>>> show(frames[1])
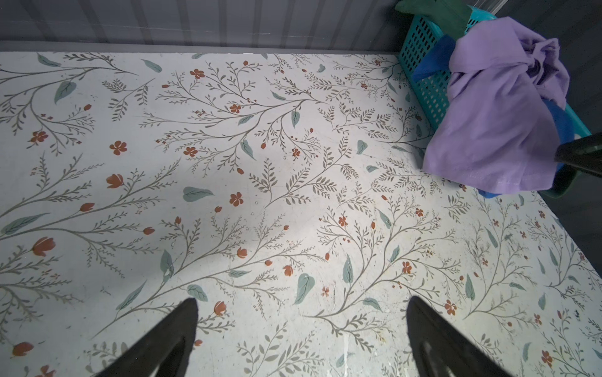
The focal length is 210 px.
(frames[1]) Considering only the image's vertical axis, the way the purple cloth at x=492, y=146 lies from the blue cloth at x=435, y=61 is down.
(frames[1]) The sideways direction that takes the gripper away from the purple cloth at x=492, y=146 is left.
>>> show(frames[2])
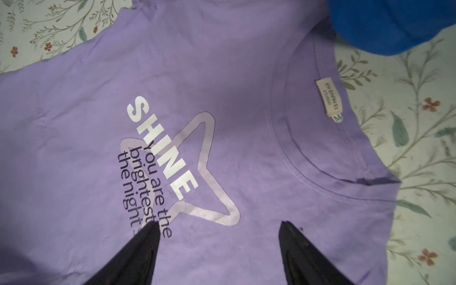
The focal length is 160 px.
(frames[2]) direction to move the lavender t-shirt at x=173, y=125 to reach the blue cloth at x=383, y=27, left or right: right
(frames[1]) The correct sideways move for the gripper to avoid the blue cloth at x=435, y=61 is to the left.
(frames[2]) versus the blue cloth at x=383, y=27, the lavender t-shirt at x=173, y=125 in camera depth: farther
